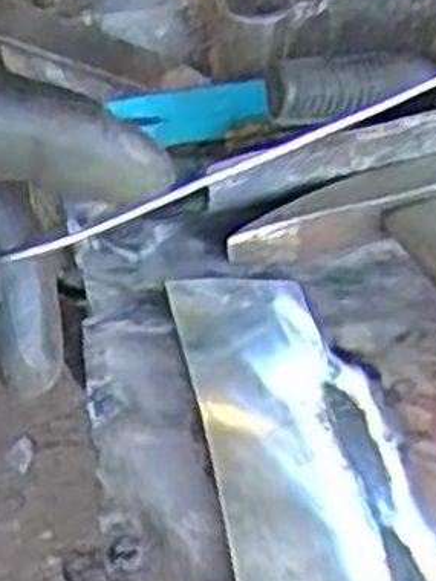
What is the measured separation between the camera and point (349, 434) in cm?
37.1

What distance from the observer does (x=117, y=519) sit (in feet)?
1.134

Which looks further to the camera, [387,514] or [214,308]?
[214,308]

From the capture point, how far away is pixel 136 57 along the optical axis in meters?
0.552

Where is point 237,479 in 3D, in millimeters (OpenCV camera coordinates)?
(6, 59, 350)

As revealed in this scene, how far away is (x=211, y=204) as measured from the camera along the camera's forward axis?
1.425 feet

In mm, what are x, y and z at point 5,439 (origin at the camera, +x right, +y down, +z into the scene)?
(-286, 200, 1452)

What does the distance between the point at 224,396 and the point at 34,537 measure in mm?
1059

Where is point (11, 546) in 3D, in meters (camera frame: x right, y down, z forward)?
(-0.259, 0.319, 1.364)

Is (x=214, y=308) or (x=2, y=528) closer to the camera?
(x=214, y=308)

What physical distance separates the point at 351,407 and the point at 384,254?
83mm

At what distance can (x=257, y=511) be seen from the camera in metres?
0.341

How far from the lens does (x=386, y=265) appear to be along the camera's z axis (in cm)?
43.5

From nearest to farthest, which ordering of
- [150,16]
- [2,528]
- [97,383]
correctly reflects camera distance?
1. [97,383]
2. [150,16]
3. [2,528]

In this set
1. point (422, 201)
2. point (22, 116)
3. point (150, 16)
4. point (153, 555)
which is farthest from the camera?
point (150, 16)

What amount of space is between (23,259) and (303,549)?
15.0 centimetres

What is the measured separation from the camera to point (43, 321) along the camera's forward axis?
23.4 centimetres

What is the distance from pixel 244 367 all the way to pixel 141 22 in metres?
0.270

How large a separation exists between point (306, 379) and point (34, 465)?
3.582 ft

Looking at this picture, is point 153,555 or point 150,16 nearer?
point 153,555

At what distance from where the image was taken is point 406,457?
1.200 ft

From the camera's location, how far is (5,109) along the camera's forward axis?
21.1 centimetres

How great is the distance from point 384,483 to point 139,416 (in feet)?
0.273
